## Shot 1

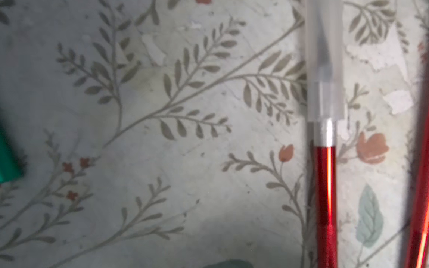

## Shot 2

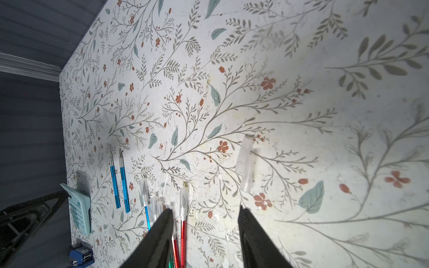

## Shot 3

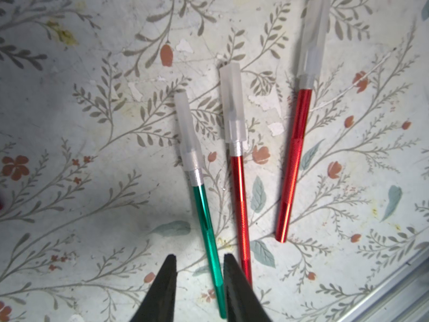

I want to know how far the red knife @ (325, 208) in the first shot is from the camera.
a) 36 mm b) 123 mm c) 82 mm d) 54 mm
c) 82 mm
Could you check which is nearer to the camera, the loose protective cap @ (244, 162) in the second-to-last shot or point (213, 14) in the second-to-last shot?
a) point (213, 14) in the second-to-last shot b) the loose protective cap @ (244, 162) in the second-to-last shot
b) the loose protective cap @ (244, 162) in the second-to-last shot
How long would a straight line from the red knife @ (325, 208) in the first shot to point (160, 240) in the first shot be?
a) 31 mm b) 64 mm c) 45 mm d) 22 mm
b) 64 mm
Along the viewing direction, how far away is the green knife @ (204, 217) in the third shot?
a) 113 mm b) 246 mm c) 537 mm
a) 113 mm
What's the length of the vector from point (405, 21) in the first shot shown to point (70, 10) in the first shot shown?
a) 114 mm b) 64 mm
a) 114 mm
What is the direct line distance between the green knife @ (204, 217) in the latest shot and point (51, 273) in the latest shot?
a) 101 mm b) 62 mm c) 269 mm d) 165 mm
a) 101 mm
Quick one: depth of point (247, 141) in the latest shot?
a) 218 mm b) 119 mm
b) 119 mm
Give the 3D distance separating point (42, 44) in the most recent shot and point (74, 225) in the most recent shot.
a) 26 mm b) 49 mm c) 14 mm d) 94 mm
d) 94 mm
